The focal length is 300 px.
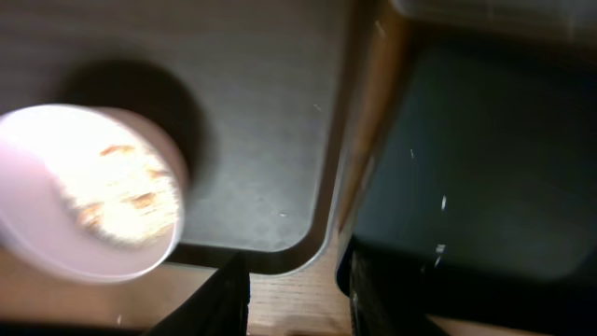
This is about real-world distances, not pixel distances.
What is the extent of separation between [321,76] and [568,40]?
0.147 metres

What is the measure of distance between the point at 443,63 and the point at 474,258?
0.141 m

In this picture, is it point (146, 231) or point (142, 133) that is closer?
point (142, 133)

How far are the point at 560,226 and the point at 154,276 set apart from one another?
12.52 inches

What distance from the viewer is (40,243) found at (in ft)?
0.650

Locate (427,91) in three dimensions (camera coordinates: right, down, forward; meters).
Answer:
(0.080, -0.046, 0.182)

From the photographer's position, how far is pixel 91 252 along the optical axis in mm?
212

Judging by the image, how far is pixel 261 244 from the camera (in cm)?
24.8

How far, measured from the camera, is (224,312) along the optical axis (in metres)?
0.067

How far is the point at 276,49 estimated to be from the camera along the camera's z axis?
19.0cm

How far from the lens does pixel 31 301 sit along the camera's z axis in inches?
10.94

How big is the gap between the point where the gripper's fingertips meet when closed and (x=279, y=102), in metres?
0.134

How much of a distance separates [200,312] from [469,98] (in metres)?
0.187

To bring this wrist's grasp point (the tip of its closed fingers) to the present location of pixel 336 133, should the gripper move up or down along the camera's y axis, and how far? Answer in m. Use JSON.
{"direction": "up", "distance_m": 0.058}

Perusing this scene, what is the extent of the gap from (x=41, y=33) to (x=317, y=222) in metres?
0.224

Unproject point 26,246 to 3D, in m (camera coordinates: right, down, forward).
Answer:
(-0.173, 0.052, 0.193)

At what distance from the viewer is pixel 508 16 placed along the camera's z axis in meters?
0.176

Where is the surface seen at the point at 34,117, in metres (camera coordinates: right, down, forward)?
(-0.151, -0.029, 0.173)

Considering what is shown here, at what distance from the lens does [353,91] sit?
0.651 ft

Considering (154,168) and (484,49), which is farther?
(154,168)

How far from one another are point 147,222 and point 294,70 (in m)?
0.147

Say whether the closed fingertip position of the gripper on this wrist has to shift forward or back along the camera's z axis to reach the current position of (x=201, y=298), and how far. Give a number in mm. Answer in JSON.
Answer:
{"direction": "back", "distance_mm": 26}

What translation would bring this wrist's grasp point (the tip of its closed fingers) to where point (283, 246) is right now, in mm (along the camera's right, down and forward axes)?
(-10, 31, 153)

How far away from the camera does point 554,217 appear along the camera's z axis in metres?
0.206

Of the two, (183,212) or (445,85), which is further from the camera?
(183,212)
